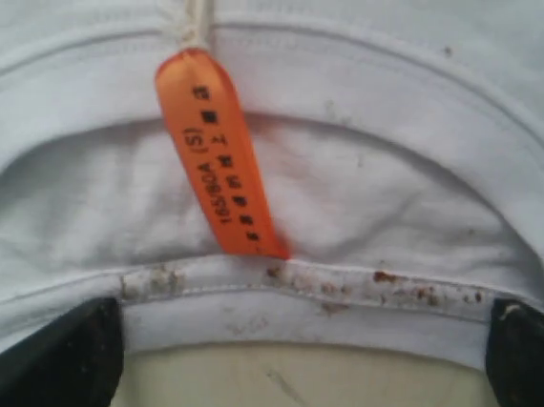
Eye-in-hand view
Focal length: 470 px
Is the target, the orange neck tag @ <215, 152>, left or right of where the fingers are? Left.
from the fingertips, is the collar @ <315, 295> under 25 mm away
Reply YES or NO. YES.
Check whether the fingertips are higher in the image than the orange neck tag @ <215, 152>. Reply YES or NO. NO.
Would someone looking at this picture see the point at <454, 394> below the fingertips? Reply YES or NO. YES.
